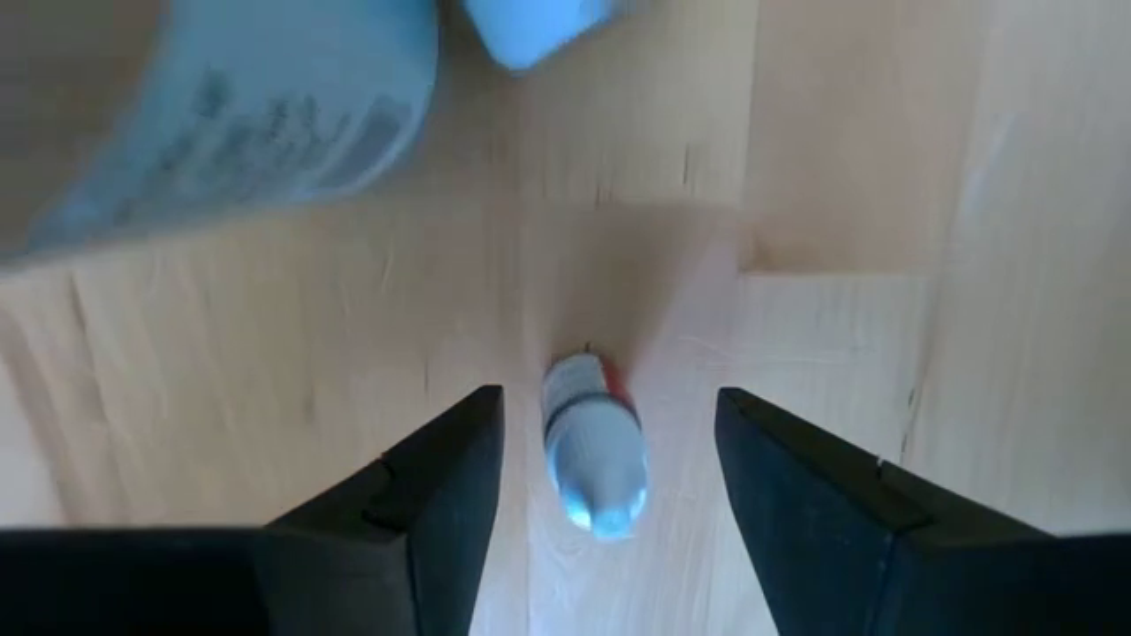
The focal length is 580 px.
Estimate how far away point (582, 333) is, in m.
0.13
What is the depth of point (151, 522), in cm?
13.7
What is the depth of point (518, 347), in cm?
12.8
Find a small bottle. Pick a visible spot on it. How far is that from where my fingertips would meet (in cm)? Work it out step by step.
Where the fingertips would meet: at (619, 413), depth ≈ 10.9 cm
Small bottle: at (592, 444), depth ≈ 9.9 cm
Forward = object depth - fingertip depth = 9.9 - 10.9 = -1.0 cm
Right of the fingertips ≈ -0.5 cm
Down from the fingertips ≈ 0.4 cm
Distance = √(forward² + right² + down²) = √((-1.0)² + (-0.5)² + 0.4²) = 1.2 cm
